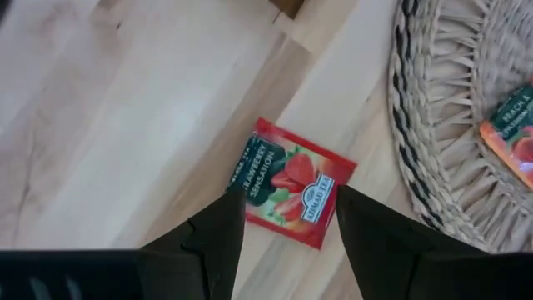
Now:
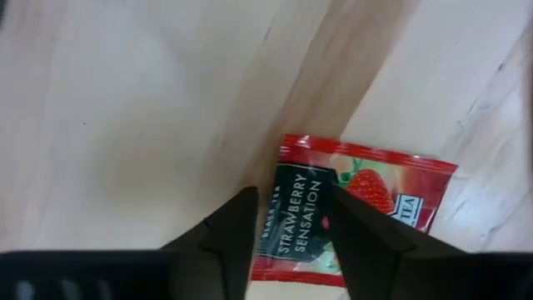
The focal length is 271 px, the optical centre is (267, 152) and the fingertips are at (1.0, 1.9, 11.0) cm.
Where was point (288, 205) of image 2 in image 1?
[252, 162]
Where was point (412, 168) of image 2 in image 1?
[330, 160]
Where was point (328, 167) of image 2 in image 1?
[280, 145]
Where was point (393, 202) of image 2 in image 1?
[316, 177]
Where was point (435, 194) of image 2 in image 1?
[342, 180]
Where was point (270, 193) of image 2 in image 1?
[242, 151]
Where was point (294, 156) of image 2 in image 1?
[260, 134]
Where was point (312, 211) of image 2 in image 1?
[266, 170]
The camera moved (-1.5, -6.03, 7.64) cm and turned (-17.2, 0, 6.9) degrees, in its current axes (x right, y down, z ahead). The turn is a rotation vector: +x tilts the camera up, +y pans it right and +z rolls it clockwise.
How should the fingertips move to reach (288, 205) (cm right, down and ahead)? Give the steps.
Match in image 1: (252, 162)
Lens distortion: small
Without the rotation = (252, 162) rotated by (17.2, 0, -6.9) degrees = (248, 81)
Parallax in y = 81 − 205 = -124 px
Pixels from centre = 81 − 152 = -71 px
Depth = (focal length × move down − pixels from centre × move ahead) / parallax = (271 × (-6.03) − (-71) × 7.64) / (-124) = (-1634.13 − (-542.44)) / (-124) = -1091.69 / (-124) = 8.8 cm
Right of the camera = (x − centre x) × depth / focal length = (288 − 267) × 8.8 / 271 = 0.7 cm
Down from the camera = (y − centre y) × depth / focal length = (205 − 152) × 8.8 / 271 = 1.7 cm
From the fingertips = (right, down, depth) − fingertips = (0.7, 1.7, 8.8) − (1.0, 1.9, 11.0) = (-0.3, -0.2, -2.2) cm
If I closed now, would that point be between the fingertips? yes
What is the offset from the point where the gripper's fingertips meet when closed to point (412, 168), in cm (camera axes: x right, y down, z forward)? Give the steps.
Match in image 1: (330, 160)
Lens distortion: small
Without the rotation = (330, 160) rotated by (17.2, 0, -6.9) degrees = (328, 69)
Parallax in y = 69 − 168 = -99 px
Pixels from centre = 69 − 152 = -83 px
Depth = (focal length × move down − pixels from centre × move ahead) / parallax = (271 × (-6.03) − (-83) × 7.64) / (-99) = (-1634.13 − (-634.12)) / (-99) = -1000.01 / (-99) = 10.1 cm
Right of the camera = (x − centre x) × depth / focal length = (412 − 267) × 10.1 / 271 = 5.4 cm
Down from the camera = (y − centre y) × depth / focal length = (168 − 152) × 10.1 / 271 = 0.6 cm
From the fingertips = (right, down, depth) − fingertips = (5.4, 0.6, 10.1) − (1.0, 1.9, 11.0) = (4.4, -1.3, -0.9) cm
If I closed now, would that point be between the fingertips? maybe
